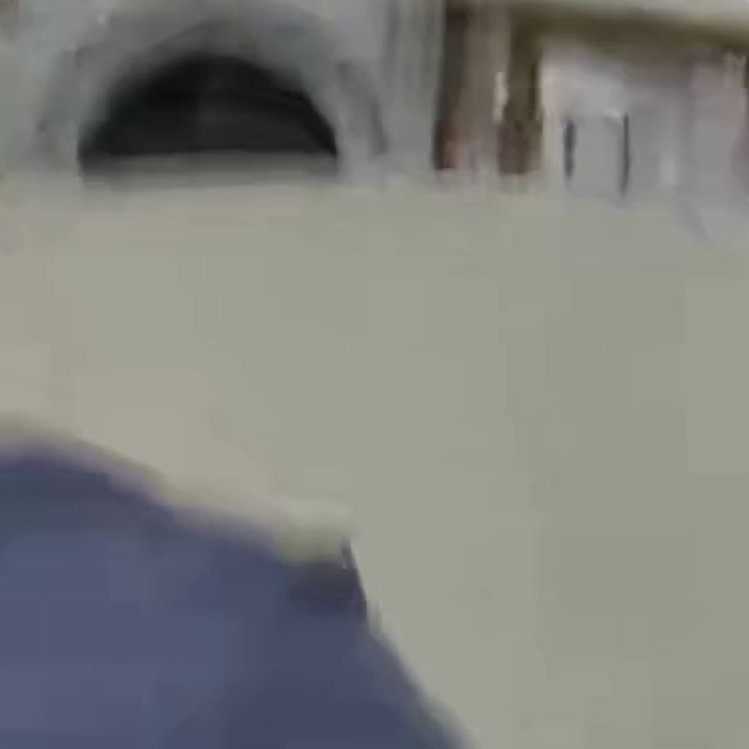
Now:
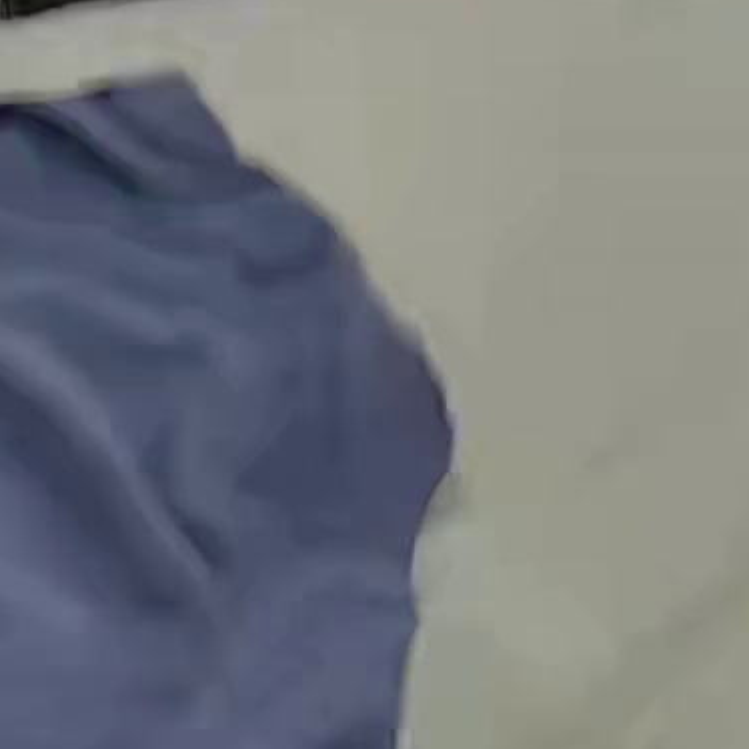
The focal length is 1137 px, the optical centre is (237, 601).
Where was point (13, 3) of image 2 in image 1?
[94, 145]
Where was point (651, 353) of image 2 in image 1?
[668, 672]
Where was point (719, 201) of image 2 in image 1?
out of view
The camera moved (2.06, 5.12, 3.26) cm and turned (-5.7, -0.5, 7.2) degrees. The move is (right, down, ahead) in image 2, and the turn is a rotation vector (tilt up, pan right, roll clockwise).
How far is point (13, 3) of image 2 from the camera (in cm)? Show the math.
In image 1: (94, 145)
Lens distortion: too large to triangulate
Depth by eye ≈ 130.5 cm
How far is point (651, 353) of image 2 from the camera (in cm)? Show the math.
In image 1: (668, 672)
Lens distortion: too large to triangulate
Depth by eye ≈ 37.1 cm
